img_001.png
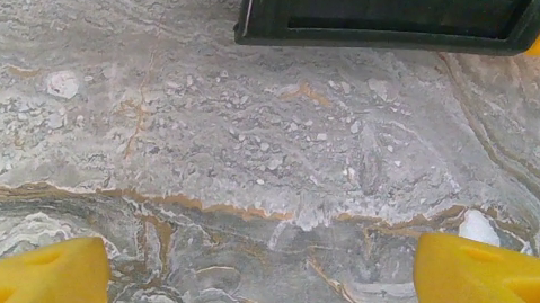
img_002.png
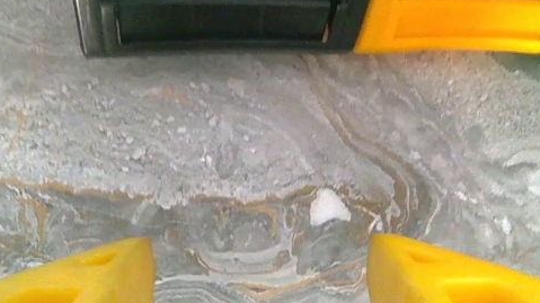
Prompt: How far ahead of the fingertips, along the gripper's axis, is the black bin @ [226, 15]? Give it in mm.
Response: About 113 mm, forward only.

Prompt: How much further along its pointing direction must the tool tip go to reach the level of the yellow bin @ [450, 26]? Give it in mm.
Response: 137 mm or so.

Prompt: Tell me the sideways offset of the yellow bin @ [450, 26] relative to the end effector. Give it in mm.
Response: Best guess: 92 mm right.

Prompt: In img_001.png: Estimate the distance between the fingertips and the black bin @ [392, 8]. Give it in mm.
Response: The black bin @ [392, 8] is 102 mm away.

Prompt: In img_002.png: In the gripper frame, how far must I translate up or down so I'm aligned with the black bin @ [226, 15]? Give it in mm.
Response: That's 21 mm up, gripper frame.

